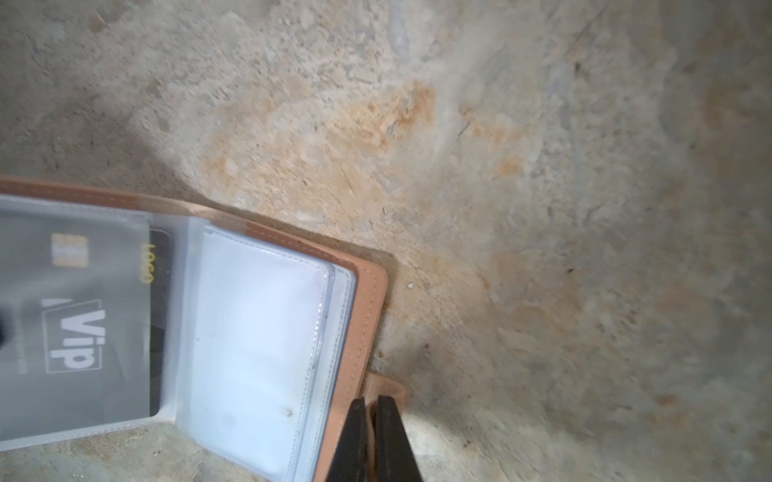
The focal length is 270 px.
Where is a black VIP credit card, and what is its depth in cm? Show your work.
Location: (73, 286)
Edges: (75, 219), (75, 428)
Size in the image = 428 − 219 = 209 px
Physical size ≈ 7.9 cm
Distance = focal length × physical size ÷ size in the image = 270 × 7.9 ÷ 209 = 10.2 cm
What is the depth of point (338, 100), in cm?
9.3
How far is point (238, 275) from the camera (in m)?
0.108
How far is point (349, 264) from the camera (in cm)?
10.1
